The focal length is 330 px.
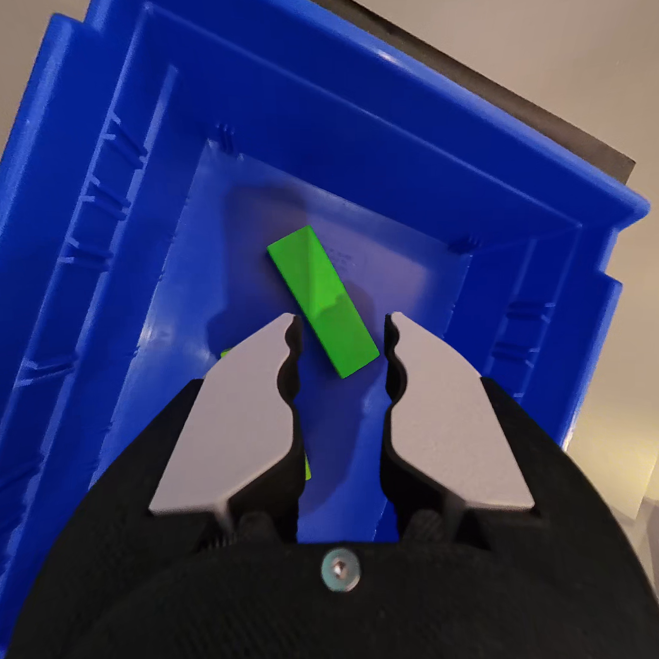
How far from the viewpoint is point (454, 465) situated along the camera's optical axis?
0.07 m

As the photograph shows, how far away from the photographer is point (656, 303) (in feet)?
0.85

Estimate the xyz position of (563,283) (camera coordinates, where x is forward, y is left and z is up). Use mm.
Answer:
(154, -113, 22)

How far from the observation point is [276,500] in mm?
72

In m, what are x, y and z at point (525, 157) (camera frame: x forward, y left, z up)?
(0.130, -0.079, 0.068)

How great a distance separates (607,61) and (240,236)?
11.71 inches

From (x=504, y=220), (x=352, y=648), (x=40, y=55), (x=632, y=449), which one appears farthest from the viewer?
(x=632, y=449)

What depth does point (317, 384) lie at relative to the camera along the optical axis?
0.22 meters

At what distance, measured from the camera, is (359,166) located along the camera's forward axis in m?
0.17

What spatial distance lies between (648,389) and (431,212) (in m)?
0.25

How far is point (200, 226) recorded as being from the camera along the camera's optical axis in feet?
0.65

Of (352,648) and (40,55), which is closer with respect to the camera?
(352,648)

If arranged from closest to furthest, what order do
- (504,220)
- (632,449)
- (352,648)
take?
(352,648) → (504,220) → (632,449)

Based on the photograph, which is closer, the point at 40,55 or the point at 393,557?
the point at 393,557

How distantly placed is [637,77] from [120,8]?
1.115 ft

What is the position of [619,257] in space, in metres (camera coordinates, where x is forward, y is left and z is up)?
(0.252, -0.230, 0.057)

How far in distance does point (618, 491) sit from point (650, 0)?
38.4 centimetres

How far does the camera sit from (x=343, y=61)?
0.12 m

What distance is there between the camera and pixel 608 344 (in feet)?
0.84

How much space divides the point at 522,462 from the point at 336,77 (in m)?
0.14

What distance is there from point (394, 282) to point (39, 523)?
8.90 inches

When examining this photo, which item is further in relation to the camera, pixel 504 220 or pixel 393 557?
pixel 504 220

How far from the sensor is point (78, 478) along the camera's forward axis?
0.603ft
